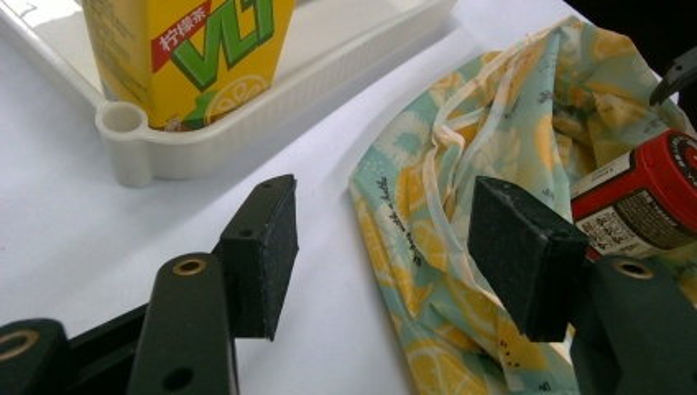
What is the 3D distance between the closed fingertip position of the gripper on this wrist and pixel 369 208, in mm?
66

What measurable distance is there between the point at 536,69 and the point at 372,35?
0.302 ft

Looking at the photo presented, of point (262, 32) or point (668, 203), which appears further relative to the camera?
point (668, 203)

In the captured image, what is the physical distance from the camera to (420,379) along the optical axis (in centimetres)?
15.1

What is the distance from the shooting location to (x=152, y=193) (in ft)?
0.516

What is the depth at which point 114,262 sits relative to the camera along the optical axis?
14.0cm

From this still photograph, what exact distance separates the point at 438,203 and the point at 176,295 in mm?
122

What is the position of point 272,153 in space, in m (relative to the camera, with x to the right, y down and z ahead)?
(-0.041, -0.023, 0.190)

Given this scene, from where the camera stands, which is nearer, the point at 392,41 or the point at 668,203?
the point at 668,203

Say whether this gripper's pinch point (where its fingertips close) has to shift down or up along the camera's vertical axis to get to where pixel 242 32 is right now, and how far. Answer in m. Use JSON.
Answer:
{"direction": "up", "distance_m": 0.066}

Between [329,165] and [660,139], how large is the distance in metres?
0.197

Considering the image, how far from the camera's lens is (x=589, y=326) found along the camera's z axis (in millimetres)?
68

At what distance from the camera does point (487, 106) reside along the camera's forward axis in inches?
9.36

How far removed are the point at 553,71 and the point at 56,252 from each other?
232mm

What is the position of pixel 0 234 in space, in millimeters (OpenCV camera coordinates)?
(-128, 14, 131)

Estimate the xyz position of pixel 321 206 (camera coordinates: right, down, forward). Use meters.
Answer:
(-0.014, 0.005, 0.186)

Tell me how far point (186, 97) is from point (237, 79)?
0.025 metres

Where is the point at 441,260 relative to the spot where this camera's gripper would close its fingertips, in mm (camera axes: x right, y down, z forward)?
(31, 26, 45)

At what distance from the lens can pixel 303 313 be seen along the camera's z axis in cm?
15.8

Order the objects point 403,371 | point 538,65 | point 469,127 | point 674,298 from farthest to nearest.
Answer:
point 469,127, point 538,65, point 403,371, point 674,298

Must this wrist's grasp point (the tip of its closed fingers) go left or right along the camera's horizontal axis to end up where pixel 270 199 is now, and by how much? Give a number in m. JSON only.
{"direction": "left", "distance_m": 0.029}

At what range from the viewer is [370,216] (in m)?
0.177

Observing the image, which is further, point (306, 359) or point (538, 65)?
point (538, 65)

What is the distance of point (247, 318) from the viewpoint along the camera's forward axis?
0.076 metres

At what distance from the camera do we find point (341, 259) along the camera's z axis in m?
0.176

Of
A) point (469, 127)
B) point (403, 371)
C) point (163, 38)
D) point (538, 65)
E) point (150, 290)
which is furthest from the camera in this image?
point (469, 127)

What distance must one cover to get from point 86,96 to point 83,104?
0.025m
